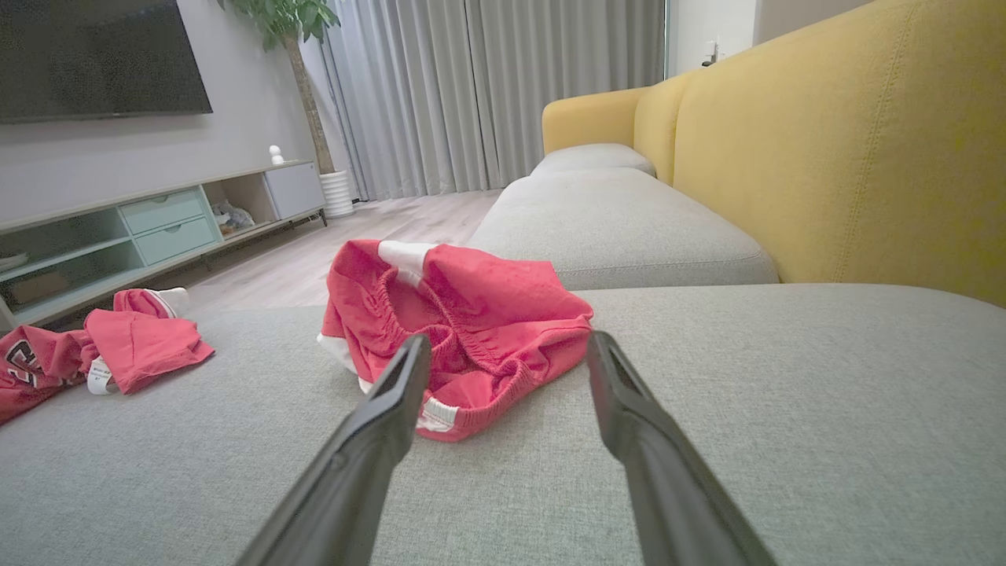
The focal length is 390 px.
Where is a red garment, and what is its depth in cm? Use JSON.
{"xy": [501, 319], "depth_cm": 31.4}
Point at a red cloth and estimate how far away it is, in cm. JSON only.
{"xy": [148, 344], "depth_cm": 38.3}
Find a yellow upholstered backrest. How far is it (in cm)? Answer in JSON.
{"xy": [839, 134], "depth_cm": 49.0}
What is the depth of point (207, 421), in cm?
29.8
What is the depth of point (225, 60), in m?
2.513
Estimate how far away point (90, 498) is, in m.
0.246
